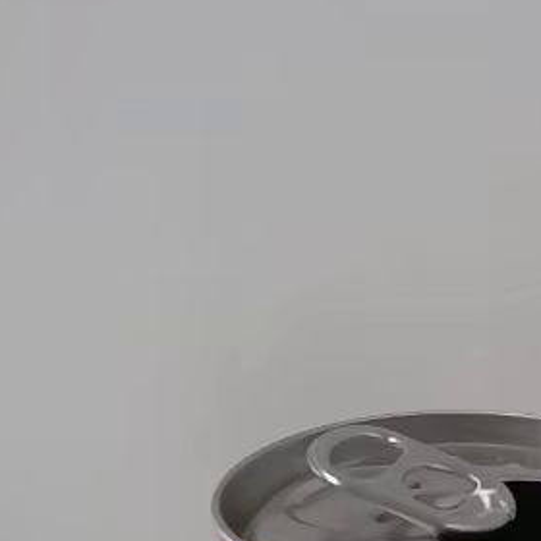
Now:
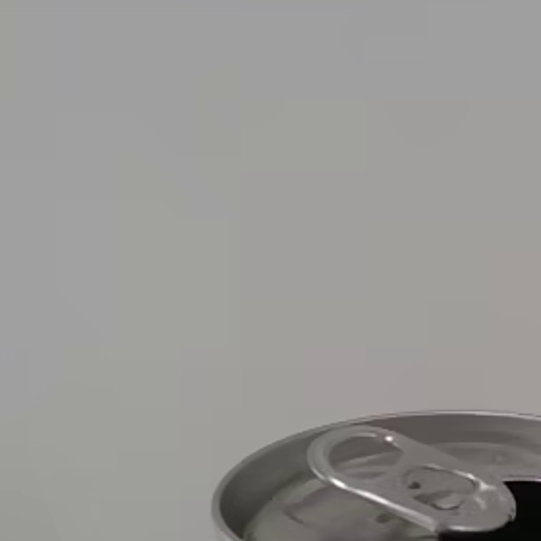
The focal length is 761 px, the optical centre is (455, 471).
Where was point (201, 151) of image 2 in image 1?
[519, 104]
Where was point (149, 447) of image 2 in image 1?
[472, 302]
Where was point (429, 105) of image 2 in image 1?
out of view
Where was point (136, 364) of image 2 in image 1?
[467, 246]
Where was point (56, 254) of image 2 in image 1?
[419, 179]
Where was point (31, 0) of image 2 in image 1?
[420, 25]
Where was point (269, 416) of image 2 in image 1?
out of view
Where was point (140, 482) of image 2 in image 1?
[463, 328]
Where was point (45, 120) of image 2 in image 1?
[419, 96]
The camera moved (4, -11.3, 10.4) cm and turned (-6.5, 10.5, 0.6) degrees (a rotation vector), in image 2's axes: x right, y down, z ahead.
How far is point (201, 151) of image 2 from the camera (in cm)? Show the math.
Same point in image 1: (519, 104)
Lens distortion: small
Corrected for the turn = (519, 104) rotated by (6.5, -10.5, -0.6) degrees = (374, -10)
Disparity in x = 374 − 201 = 173 px
Pixels from centre = 374 − 455 = -81 px
Depth = (focal length × move right − pixels from centre × move ahead) ÷ disparity = (761 × 4 − (-81) × 10.4) ÷ 173 = (3044 − (-842.4)) ÷ 173 = 3886.4 ÷ 173 = 22.5 cm
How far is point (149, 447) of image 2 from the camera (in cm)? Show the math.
Same point in image 1: (472, 302)
Lens distortion: small
Corrected for the turn = (472, 302) rotated by (6.5, -10.5, -0.6) degrees = (327, 206)
Disparity in y = 206 − 447 = -241 px
Pixels from centre = 206 − 471 = -265 px
Depth = (focal length × move down − pixels from centre × move ahead) ÷ disparity = (761 × (-11.3) − (-265) × 10.4) ÷ (-241) = (-8599.3 − (-2756)) ÷ (-241) = -5843.3 ÷ (-241) = 24.2 cm
